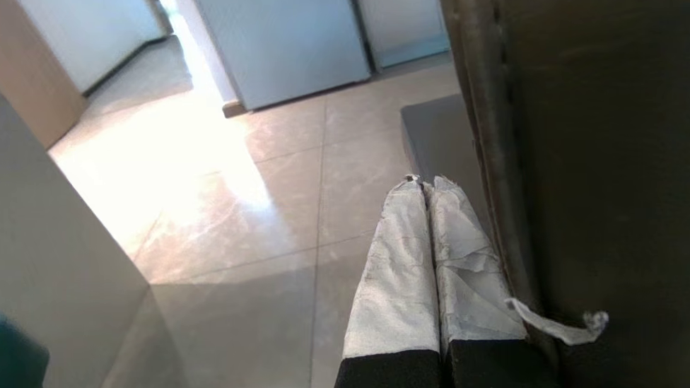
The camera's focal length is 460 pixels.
Q: What's the depth to pixel (x=302, y=169)? Reply in plain English.
A: The depth of pixel (x=302, y=169) is 5.5 feet.
Q: What's the extra depth of pixel (x=119, y=86) beyond pixel (x=271, y=23)? Reply in plain English.
A: Pixel (x=119, y=86) sits deeper in the scene than pixel (x=271, y=23), by 5.0 feet.
Q: Where along the depth axis is pixel (x=245, y=181), counting from the camera? Reply in plain English.
A: Pixel (x=245, y=181) lies at roughly 5.7 feet from the camera.
Q: How much extra distance from the camera does pixel (x=301, y=252) have compared with pixel (x=30, y=277)? Reply in plain English.
A: Along the optical axis, pixel (x=301, y=252) is offset behind pixel (x=30, y=277) by 0.9 feet.
Q: What distance separates pixel (x=112, y=54) from the camera? Reply in plain English.
A: The distance from the camera to pixel (x=112, y=54) is 13.7 feet.
Q: Taking depth into account, what's the distance between pixel (x=245, y=181) and pixel (x=301, y=252)? Reply in plain English.
A: distance from pixel (x=245, y=181) to pixel (x=301, y=252) is roughly 1.8 feet
